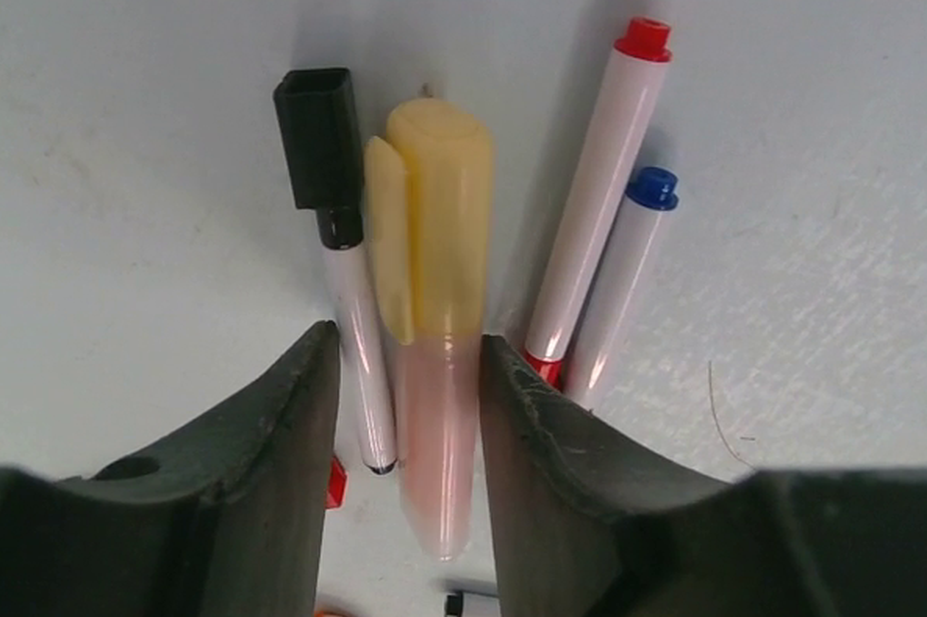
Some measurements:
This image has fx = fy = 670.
**Question:** Using only one horizontal arrow key, which one, right or left, walks a crosshair from the red-capped marker at 601,188 onto the black-capped marker at 321,155?
**Answer:** Left.

**Question:** Suppose the image were accidentally flipped horizontally. Would the blue-capped marker at 632,258 then show up to the right or left of the cream-capped pink highlighter at 440,202?
**Answer:** Left.

**Question:** For a viewer looking at a mirror reflection of this photo, which item sits on the right-hand side, the blue-capped marker at 632,258 or the black-capped marker at 321,155?
**Answer:** The black-capped marker.

**Question:** Coming at the red-capped marker at 601,188 from the same side as the cream-capped pink highlighter at 440,202: is that the left or right in the camera image?
**Answer:** Left.

